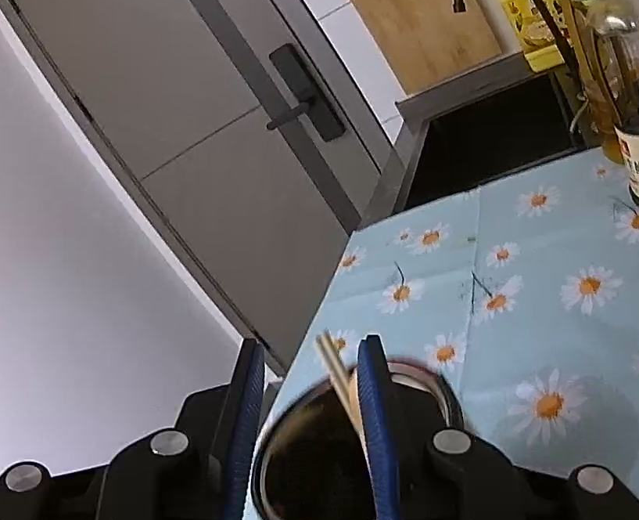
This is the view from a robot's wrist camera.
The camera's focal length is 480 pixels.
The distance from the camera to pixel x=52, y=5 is one hundred twenty-two centimetres.
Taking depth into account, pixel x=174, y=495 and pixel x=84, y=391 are one hundred fifty-one centimetres apart.
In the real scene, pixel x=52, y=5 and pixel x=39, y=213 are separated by sixty-nine centimetres, point to point.
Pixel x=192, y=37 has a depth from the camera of one hundred nineteen centimetres.
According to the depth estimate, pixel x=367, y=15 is ninety-eight centimetres from the camera.
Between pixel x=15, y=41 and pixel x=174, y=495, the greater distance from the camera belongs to pixel x=15, y=41.
